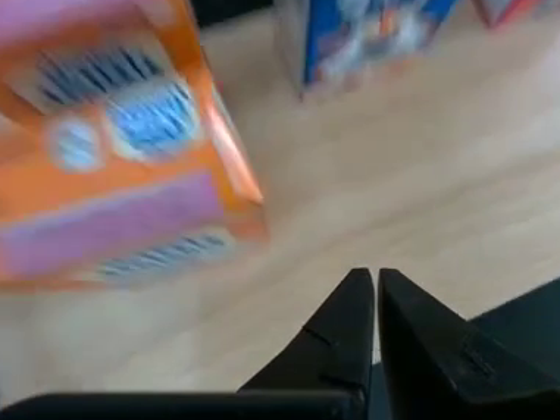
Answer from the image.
The real-world distance between the point at (x=228, y=106) and the orange box @ (x=93, y=128) is approximately 13.9 centimetres.
As for the point at (x=234, y=27) and the orange box @ (x=93, y=128), the farther away is the point at (x=234, y=27).
Of the point at (x=184, y=88) and the point at (x=426, y=106), the more remote from the camera is the point at (x=426, y=106).
In the depth comparison of the point at (x=182, y=35) and the point at (x=432, y=235), the closer one is the point at (x=182, y=35).
The distance between the camera and the point at (x=468, y=163) comes out to 25.5 centimetres.
By my estimate, the point at (x=228, y=106) is 26.2 centimetres from the camera.
The direct distance between the point at (x=426, y=106) and the point at (x=182, y=35) works out to 15.0 centimetres.
In the real scene, the point at (x=432, y=235) and the point at (x=234, y=27) are separated by 15.8 centimetres, point to point.
